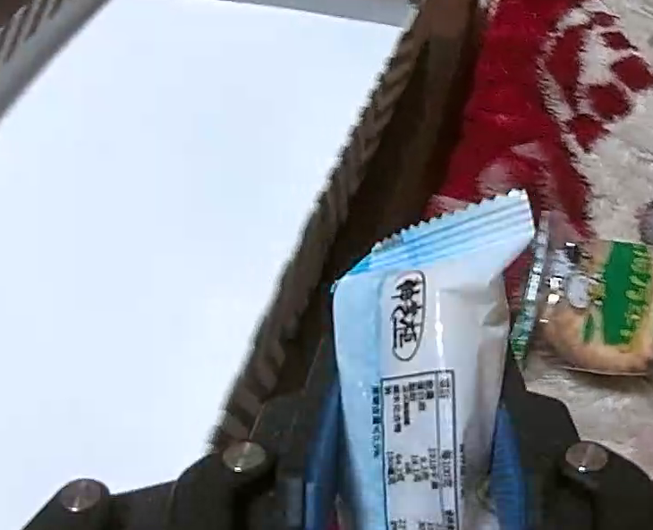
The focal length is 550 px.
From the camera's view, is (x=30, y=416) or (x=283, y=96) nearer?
(x=30, y=416)

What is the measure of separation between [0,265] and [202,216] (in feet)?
0.328

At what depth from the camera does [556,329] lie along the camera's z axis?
7.00 inches

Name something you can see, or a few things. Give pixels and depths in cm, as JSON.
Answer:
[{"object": "pale-blue packet", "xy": [420, 400], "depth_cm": 8.8}]

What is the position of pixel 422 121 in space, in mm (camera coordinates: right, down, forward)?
(43, -65, 240)

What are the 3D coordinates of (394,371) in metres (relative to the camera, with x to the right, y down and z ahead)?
(0.011, 0.018, 0.092)

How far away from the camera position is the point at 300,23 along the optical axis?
0.276m

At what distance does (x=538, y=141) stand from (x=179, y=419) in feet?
0.667

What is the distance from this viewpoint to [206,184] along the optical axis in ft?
0.752

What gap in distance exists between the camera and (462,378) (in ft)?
0.287

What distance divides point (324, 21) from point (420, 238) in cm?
21.0

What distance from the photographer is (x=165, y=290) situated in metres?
0.206

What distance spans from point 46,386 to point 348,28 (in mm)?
224

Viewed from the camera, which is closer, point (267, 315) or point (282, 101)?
point (267, 315)

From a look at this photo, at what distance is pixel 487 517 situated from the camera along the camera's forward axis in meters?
0.082

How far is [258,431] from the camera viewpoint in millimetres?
93

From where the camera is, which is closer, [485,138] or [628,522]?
[628,522]

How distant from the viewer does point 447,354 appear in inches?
3.49
